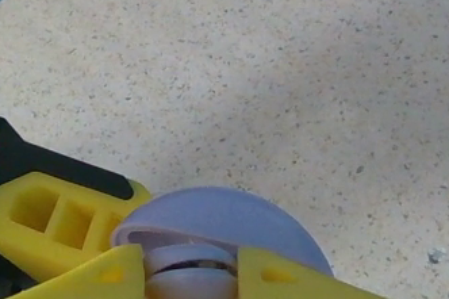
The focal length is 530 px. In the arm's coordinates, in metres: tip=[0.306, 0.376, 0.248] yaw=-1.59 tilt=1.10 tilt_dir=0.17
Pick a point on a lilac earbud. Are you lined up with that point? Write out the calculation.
Lilac earbud: pixel (199, 287)
Where the gripper would land if lowered straight down: (192, 276)
Offset right in the image ≈ 0.005 m
Offset up in the image ≈ -0.004 m
Image right, in the arm's axes = (cos(yaw), sin(yaw)) = (cos(-1.59), sin(-1.59)) = (-0.019, -1.000)
Image up, in the arm's axes = (-sin(yaw), cos(yaw)) = (1.000, -0.019)
Move = offset right × image right + offset up × image up = 0.005 × (-0.019, -1.000) + (-0.004) × (1.000, -0.019) = (-0.004, -0.005) m
Goal = tip + move = (0.306, 0.376) + (-0.004, -0.005) = (0.302, 0.371) m
Distance to move = √((-0.004)² + (-0.005)²) = 0.006 m
Lined up (within 0.02 m)? 0.006 < 0.02, so yes
